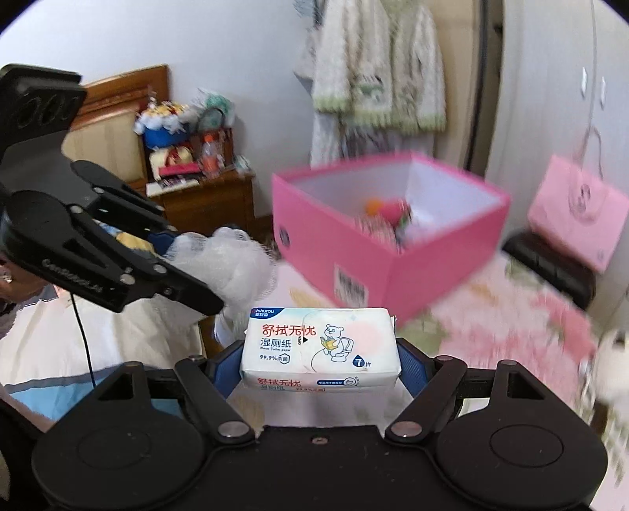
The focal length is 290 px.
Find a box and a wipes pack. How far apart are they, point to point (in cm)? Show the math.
Box: at (350, 258), depth ≈ 27.0 cm
Wipes pack: at (300, 350), depth ≈ 12.8 cm
Difference across the image ≈ 6.3 cm
Depth difference = 27.0 - 12.8 = 14.2 cm
Distance = √(difference across the image² + depth difference²) = √(6.3² + 14.2²) = 15.5 cm
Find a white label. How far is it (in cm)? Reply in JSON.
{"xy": [350, 291], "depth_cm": 29.2}
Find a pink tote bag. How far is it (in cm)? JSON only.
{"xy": [562, 208], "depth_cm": 63.8}
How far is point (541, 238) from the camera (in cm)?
74.3
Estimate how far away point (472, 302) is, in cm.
33.7
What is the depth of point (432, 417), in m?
0.059
